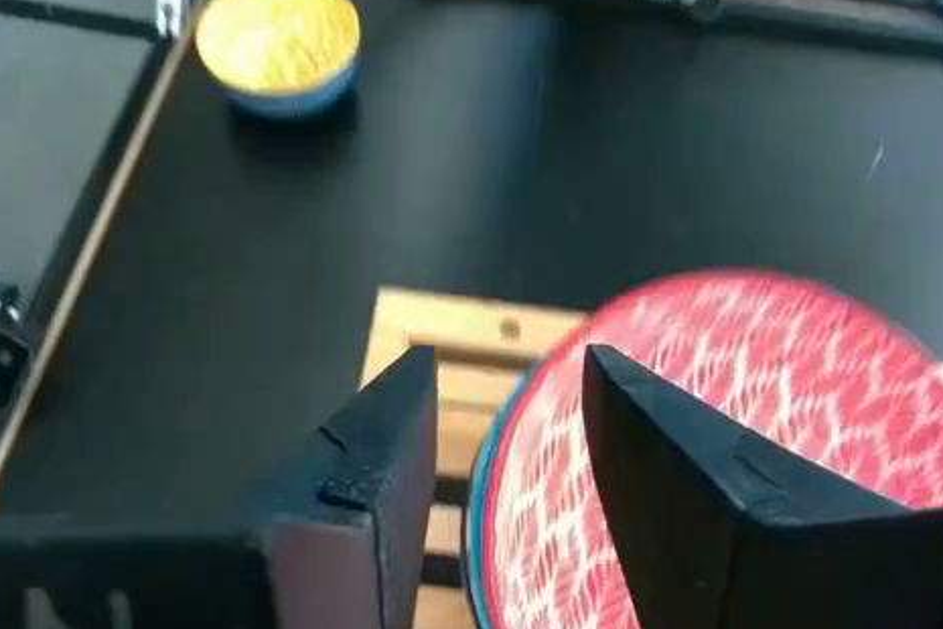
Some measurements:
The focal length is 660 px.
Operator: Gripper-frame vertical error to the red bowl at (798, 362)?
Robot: Move the gripper 0.9 inches down.
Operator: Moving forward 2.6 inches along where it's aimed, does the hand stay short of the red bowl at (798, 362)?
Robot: No
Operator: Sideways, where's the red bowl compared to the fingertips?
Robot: 2.8 inches right, more or less.
